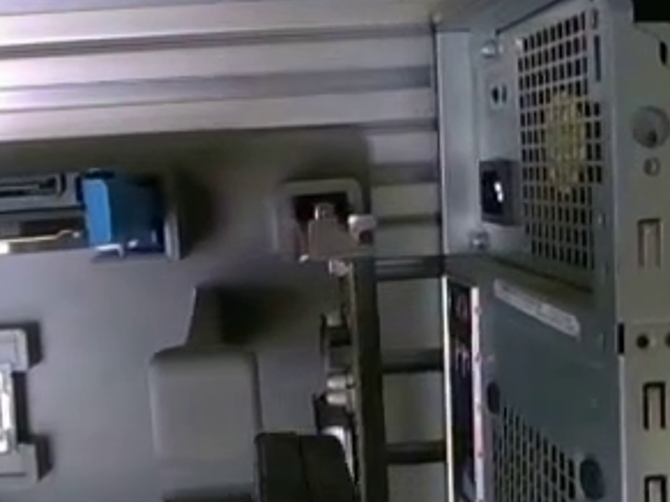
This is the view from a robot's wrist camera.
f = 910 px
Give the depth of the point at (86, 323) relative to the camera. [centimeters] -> 37
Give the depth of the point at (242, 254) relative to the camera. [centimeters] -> 37
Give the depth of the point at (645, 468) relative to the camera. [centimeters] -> 22
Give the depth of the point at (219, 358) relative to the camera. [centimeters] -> 24
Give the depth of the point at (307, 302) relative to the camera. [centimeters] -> 38
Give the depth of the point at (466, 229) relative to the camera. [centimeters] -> 38
